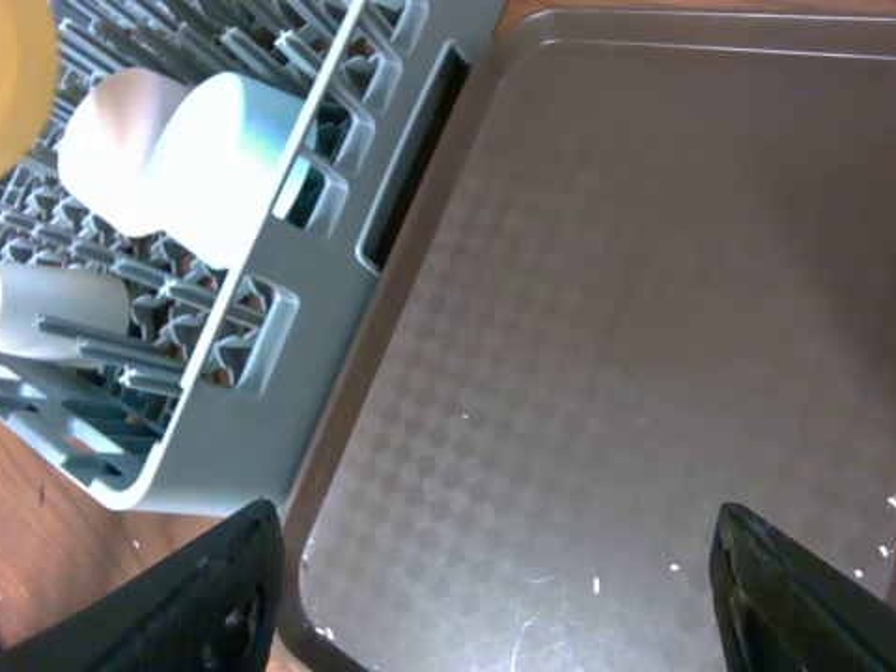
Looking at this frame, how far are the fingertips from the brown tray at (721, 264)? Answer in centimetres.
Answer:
24.2 centimetres
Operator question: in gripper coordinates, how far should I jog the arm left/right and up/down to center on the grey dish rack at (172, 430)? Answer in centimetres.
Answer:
left: 15.5 centimetres; down: 9.3 centimetres
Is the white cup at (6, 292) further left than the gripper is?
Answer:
yes
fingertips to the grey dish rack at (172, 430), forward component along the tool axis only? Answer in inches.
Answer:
6.9 inches
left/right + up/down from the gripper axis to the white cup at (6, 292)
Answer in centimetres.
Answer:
left: 31.7 centimetres; down: 6.7 centimetres
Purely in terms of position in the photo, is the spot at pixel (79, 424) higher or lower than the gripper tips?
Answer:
higher
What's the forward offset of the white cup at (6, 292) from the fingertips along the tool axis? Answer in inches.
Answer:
11.5 inches
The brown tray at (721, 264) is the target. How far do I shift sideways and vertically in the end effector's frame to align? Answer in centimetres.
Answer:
right: 11.3 centimetres; down: 2.1 centimetres
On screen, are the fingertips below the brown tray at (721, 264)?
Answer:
yes
